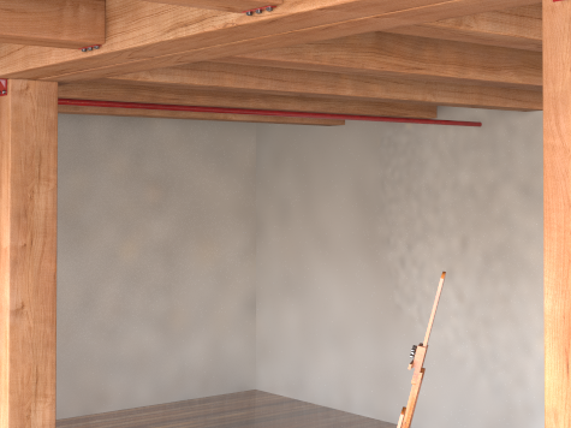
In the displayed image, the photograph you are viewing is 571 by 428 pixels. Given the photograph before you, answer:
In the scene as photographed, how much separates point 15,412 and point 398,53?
3086 millimetres

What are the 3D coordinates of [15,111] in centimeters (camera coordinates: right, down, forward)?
(-158, -61, 649)

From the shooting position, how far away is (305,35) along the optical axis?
4518 mm

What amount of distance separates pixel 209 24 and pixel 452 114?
6148 mm

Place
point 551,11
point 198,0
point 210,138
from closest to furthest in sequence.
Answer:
point 551,11, point 198,0, point 210,138

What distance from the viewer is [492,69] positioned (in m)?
6.73

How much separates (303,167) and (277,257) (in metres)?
1.18

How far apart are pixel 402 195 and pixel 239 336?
3174 mm

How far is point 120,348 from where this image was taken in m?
12.1

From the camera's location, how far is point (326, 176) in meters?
11.9

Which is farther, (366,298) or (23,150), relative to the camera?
(366,298)

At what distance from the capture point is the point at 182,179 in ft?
41.0

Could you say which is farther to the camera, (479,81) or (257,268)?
(257,268)

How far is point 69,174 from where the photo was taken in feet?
38.4

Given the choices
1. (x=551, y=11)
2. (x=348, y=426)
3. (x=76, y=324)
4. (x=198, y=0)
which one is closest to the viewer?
(x=551, y=11)

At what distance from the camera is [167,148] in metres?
12.4

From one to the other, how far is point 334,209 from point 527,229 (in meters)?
2.85

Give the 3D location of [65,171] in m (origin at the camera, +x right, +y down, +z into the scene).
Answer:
(-2.32, -0.46, 11.69)

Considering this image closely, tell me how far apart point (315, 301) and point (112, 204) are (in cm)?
248

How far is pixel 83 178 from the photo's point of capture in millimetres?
11814

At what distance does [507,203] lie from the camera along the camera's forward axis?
9.69m

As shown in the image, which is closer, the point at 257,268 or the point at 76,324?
the point at 76,324

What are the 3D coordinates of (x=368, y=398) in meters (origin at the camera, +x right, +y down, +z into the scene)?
(0.89, 1.96, 11.40)
